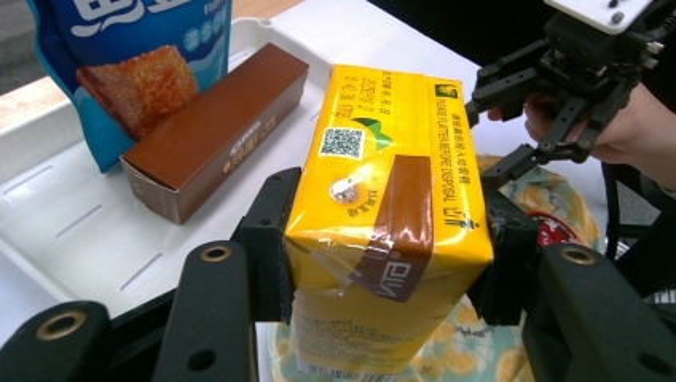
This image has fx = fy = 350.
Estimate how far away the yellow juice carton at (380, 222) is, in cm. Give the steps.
Real size ≈ 4.3 cm
Endpoints: (287, 222), (485, 222)
Size in the image = 485 - 287 = 198 px
Distance = focal length · real size / size in the image = 350 · 4.3 / 198 = 7.6 cm
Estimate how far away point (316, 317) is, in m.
0.096
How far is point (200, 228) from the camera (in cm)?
27.9
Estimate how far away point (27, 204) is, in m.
0.254
